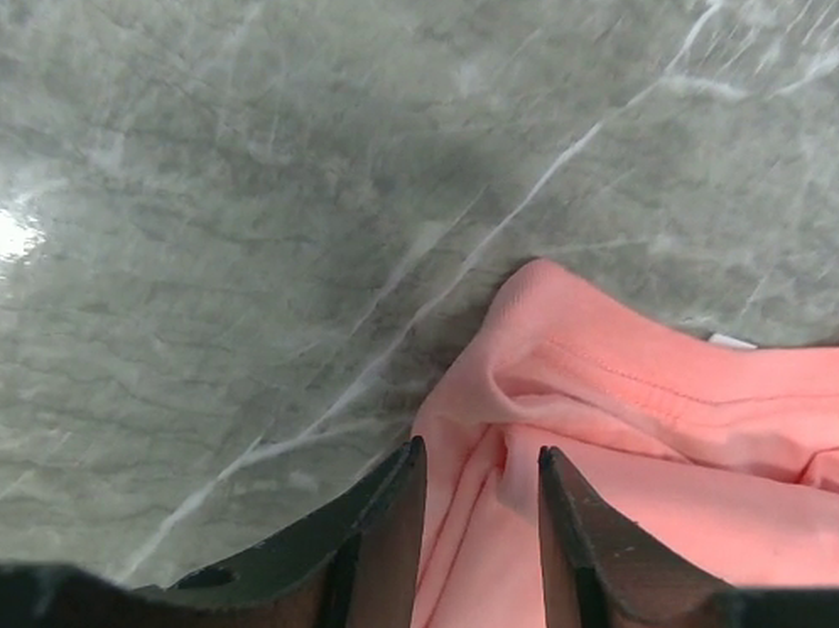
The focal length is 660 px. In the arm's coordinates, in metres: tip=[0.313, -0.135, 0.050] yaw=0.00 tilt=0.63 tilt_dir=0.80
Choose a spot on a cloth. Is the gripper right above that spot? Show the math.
Cloth: at (763, 461)
Spot straight below the gripper: (428, 397)
Offset right in the picture: about 0.130 m
Offset up in the picture: about -0.053 m
Picture right, in the arm's axes = (cos(yaw), sin(yaw)) = (cos(0.00), sin(0.00)) = (1.000, 0.000)
Picture up, in the arm's axes = (-sin(yaw), cos(yaw)) = (0.000, 1.000)
Move = offset right * picture right + offset up * picture up = 0.130 * (1.000, 0.000) + (-0.053) * (0.000, 1.000) = (0.130, -0.053) m
Target = tip + move = (0.313, -0.135) + (0.130, -0.053) = (0.443, -0.188) m
Distance to move = sqrt(0.130^2 + (-0.053)^2) = 0.140 m
Lined up (within 0.02 m)? 0.140 >= 0.02, so no
